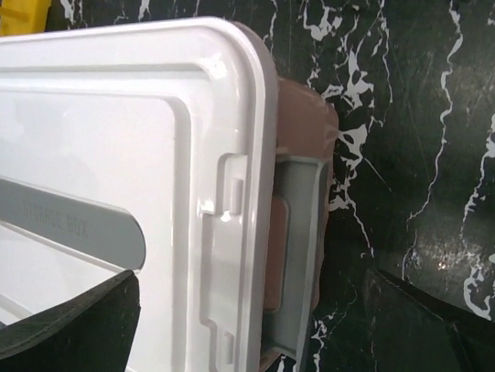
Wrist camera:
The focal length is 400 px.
Question: Relative to my fingertips, how far to the side is the lid @ <112, 119>, in mm? A rough figure will do.
Answer: 69 millimetres to the left.

Question: What's the camera depth reading for the lid @ <112, 119>, in mm? A rough figure will do.
Answer: 195 millimetres.

Question: Fingertips: closer than 30 millimetres to the grey latch @ <301, 171>? Answer yes or no.
Answer: No.

